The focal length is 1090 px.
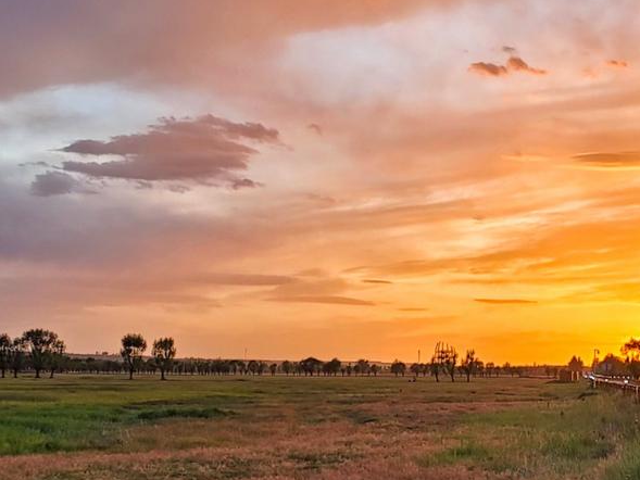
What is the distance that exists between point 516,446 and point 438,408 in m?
31.6

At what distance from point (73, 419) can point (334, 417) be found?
12.2 meters

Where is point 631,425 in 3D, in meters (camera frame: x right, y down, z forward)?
(9.23, 5.54, 31.21)

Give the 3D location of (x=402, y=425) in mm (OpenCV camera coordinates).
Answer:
(3591, 7890, 46220)

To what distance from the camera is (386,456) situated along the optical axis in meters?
29.6

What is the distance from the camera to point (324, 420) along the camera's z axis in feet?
170

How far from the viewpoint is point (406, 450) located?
31640 mm

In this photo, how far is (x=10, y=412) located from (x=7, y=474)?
3145 cm

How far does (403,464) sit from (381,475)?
9.28 ft

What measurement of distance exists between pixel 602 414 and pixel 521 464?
1569 centimetres

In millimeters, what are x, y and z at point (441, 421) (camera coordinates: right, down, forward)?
(5462, 8105, 48020)

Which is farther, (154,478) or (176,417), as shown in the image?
(176,417)

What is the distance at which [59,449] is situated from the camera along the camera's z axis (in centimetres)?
4025

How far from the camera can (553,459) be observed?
25365 mm

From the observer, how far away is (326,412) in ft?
197

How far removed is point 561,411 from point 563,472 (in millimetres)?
30097

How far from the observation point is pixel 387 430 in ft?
140

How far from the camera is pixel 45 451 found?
3937 cm

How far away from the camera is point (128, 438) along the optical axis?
43.5 meters
